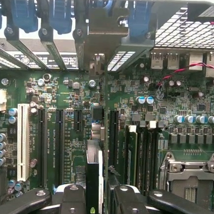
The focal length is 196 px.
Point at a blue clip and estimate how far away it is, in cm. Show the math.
Location: (22, 11)
Opposite edges: (13, 16), (36, 12)
Apparent size = sqrt((36 - 13)^2 + (16 - 12)^2) = 23 px
Physical size ≈ 1.2 cm
Distance = focal length * physical size / apparent size = 196 * 1.2 / 23 = 10.2 cm
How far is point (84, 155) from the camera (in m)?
0.228
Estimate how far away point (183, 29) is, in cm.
14.1
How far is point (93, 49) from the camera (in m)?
0.133
